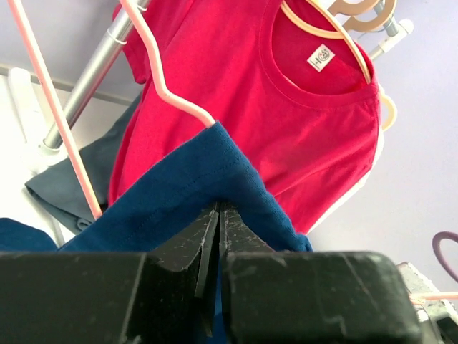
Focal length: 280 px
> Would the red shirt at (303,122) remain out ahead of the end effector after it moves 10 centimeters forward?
Yes
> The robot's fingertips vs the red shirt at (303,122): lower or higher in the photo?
Lower
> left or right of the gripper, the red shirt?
Right
